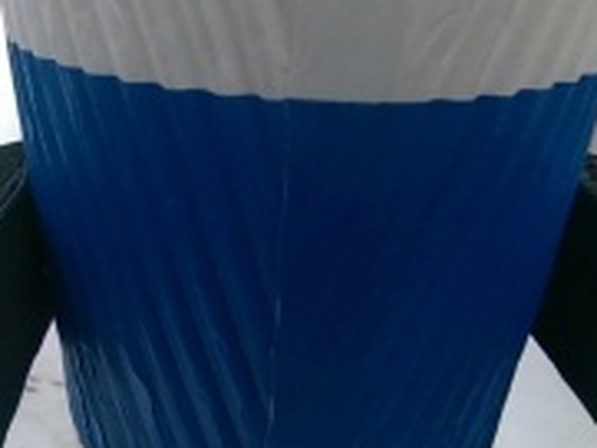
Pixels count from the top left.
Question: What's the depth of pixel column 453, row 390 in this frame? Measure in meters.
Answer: Roughly 0.078 m.

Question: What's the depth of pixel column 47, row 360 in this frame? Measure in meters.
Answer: Roughly 0.196 m.

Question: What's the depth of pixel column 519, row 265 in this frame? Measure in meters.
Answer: Roughly 0.075 m.

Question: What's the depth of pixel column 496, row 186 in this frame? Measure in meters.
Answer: Roughly 0.067 m.

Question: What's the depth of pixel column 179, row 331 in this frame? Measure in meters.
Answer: Roughly 0.070 m.

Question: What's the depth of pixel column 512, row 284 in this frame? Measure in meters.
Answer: Roughly 0.076 m.

